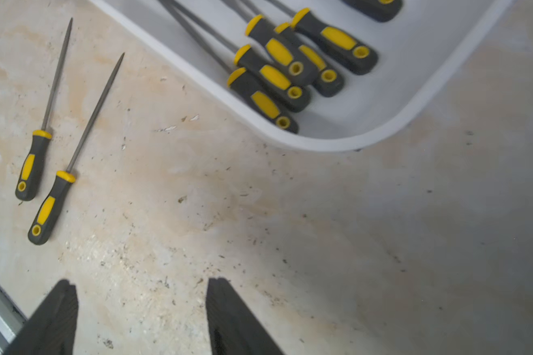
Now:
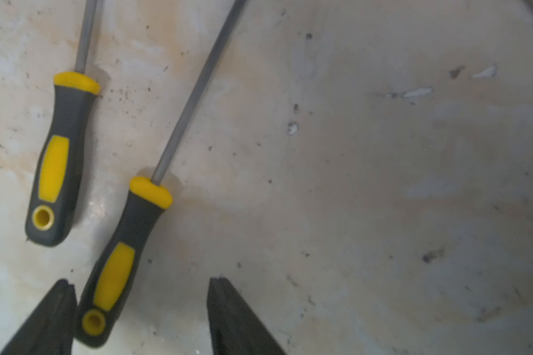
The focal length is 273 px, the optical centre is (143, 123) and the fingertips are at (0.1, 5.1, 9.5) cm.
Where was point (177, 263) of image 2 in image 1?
[78, 211]
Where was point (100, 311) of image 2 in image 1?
[39, 225]
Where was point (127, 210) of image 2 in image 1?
[55, 183]
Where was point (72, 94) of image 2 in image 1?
[38, 138]
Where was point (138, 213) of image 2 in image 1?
[59, 184]
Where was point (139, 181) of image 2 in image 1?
[61, 171]
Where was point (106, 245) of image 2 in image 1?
[45, 198]
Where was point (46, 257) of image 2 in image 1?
[25, 212]
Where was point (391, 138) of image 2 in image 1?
[161, 148]
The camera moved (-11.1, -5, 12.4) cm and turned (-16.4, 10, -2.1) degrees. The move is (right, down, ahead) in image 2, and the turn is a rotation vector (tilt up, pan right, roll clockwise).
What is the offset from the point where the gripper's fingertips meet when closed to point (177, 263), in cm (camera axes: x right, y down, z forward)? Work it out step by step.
Match in image 1: (78, 211)
Lens distortion: small
Without the rotation = (78, 211) rotated by (16.4, -10, 2.1) degrees = (27, 129)
Parallax in x = 27 − 177 = -150 px
Pixels from centre = 27 − 143 = -116 px
Depth = (focal length × move right − pixels from centre × move ahead) ÷ parallax = (273 × (-11.1) − (-116) × 12.4) ÷ (-150) = (-3030.3 − (-1438.4)) ÷ (-150) = -1591.9 ÷ (-150) = 10.6 cm
Right of the camera ≈ 1.3 cm
Down from the camera ≈ 5.1 cm
Offset = (right, down, depth) − fingertips = (1.3, 5.1, 10.6) − (0.1, 5.1, 9.5) = (1.2, 0.0, 1.1) cm
Between the fingers? maybe
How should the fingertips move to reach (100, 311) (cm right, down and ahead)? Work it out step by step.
Match in image 1: (39, 225)
Lens distortion: small
Without the rotation = (39, 225) rotated by (16.4, -10, 2.1) degrees = (-14, 142)
Parallax in y = 142 − 311 = -169 px
Pixels from centre = 142 − 123 = 19 px
Depth = (focal length × move down − pixels from centre × move ahead) ÷ parallax = (273 × (-5) − 19 × 12.4) ÷ (-169) = (-1365 − 235.6) ÷ (-169) = -1600.6 ÷ (-169) = 9.5 cm
Right of the camera ≈ -1.5 cm
Down from the camera ≈ 6.1 cm
Offset = (right, down, depth) − fingertips = (-1.5, 6.1, 9.5) − (0.1, 5.1, 9.5) = (-1.6, 1.0, 0.0) cm
Between the fingers? yes
